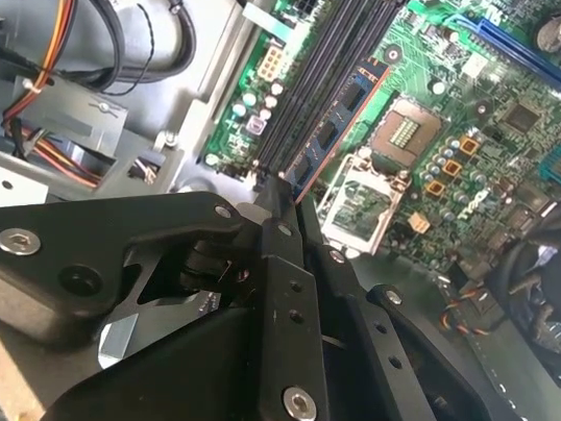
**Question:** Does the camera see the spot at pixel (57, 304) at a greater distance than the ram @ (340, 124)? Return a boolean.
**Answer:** false

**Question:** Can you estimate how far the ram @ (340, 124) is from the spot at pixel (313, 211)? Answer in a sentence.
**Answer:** I'd say 32 mm.

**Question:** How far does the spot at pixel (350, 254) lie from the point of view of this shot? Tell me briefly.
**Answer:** 304 mm from the camera.

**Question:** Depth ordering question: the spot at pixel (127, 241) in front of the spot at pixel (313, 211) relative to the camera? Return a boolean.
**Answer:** true

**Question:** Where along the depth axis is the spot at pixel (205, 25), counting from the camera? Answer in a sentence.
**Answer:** The camera is 266 mm from the spot at pixel (205, 25).

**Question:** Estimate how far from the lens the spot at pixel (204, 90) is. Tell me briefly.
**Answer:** Depth: 285 mm.

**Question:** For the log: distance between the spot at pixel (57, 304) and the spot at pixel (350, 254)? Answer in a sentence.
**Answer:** That's roughly 258 mm.

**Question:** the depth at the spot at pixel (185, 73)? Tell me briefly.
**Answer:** 280 mm, roughly.

